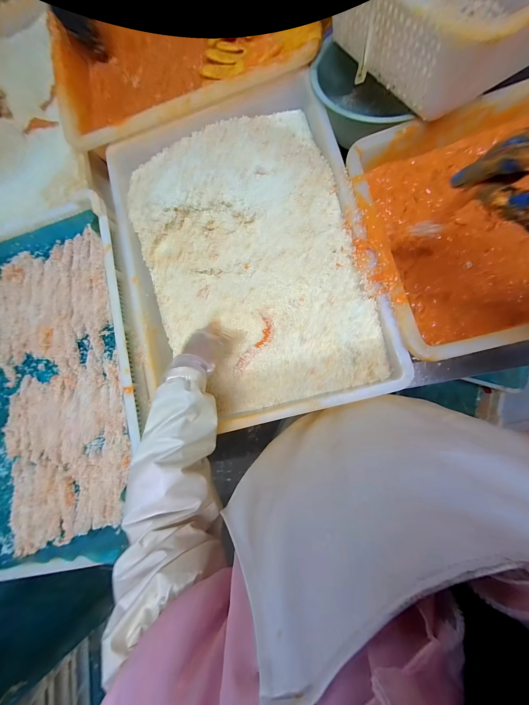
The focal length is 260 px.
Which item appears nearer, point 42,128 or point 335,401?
point 335,401

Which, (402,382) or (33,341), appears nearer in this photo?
(402,382)

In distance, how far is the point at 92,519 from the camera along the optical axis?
1.384ft

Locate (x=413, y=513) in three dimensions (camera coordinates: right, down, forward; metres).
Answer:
(0.103, 0.111, 0.177)

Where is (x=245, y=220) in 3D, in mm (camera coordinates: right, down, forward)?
(-36, -243, 471)

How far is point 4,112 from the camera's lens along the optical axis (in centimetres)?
67.3

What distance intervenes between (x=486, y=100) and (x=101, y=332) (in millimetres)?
731

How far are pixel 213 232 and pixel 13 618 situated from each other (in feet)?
3.662

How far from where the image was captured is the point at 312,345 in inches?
18.07

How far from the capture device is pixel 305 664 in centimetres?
13.6

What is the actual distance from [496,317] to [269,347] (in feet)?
1.220

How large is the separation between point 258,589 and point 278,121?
0.711 m

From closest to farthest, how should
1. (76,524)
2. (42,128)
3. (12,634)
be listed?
(76,524), (42,128), (12,634)

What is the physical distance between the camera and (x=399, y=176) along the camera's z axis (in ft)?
1.496

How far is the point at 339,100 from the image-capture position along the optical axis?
0.545m

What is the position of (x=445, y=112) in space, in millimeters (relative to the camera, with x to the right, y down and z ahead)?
(275, -364, 388)

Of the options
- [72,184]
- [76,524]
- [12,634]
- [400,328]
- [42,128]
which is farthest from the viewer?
[12,634]

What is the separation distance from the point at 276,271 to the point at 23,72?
878 millimetres

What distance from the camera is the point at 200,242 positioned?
505 millimetres

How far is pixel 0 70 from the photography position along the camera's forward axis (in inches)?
25.78

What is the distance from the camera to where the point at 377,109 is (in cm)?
51.8

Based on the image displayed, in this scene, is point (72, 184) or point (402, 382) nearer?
point (402, 382)

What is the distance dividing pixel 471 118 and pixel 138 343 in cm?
66.5
